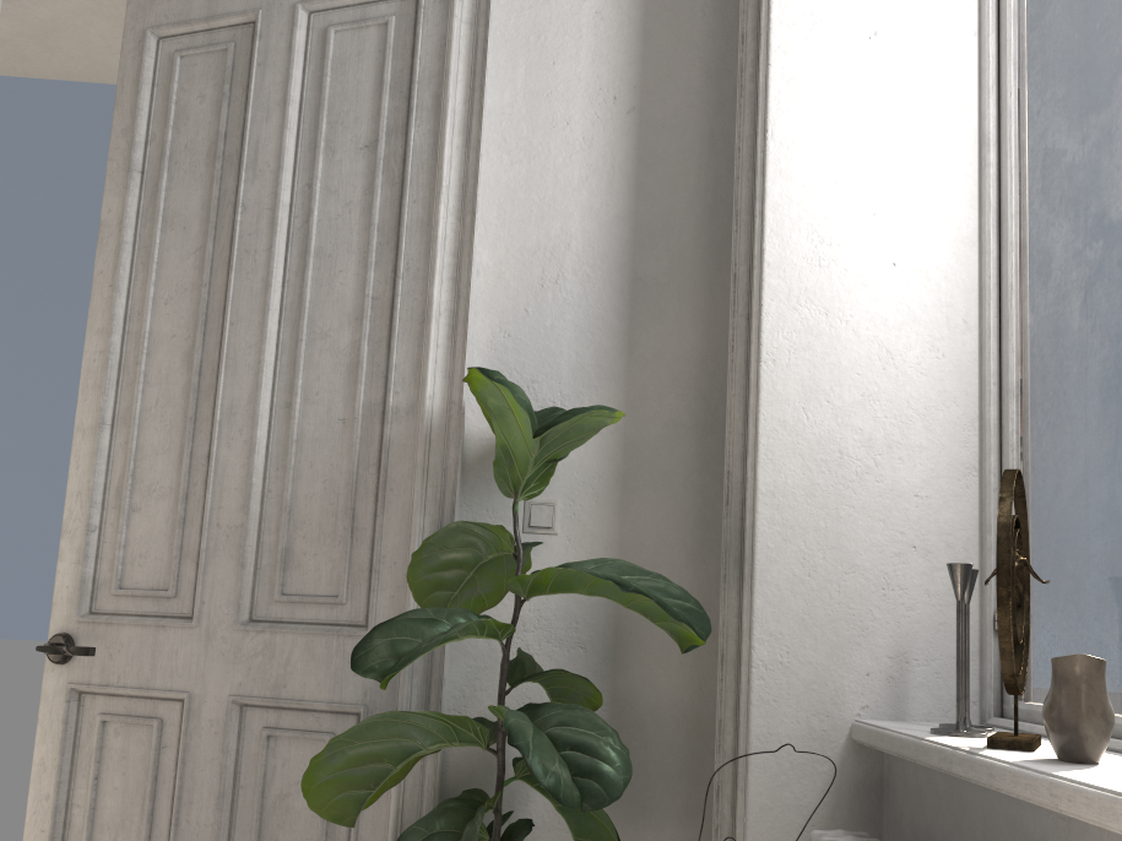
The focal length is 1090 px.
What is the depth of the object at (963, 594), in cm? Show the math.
Opposite edges: (971, 564), (961, 737)
Physical span ~ 31.4 cm
Apparent span = sqrt((971 - 961)**2 + (737 - 564)**2) = 173 px
Depth = focal length * physical span / apparent span = 1090 * 31.4 / 173 = 197.8 cm
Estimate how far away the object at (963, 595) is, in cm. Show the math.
Opposite edges: (970, 563), (955, 736)
Physical span ~ 29.6 cm
Apparent span = sqrt((970 - 955)**2 + (736 - 563)**2) = 174 px
Depth = focal length * physical span / apparent span = 1090 * 29.6 / 174 = 185.4 cm
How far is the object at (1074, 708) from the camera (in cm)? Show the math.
Opposite edges: (1079, 653), (1078, 763)
Physical span ~ 14.8 cm
Apparent span = sqrt((1079 - 1078)**2 + (763 - 653)**2) = 110 px
Depth = focal length * physical span / apparent span = 1090 * 14.8 / 110 = 146.7 cm
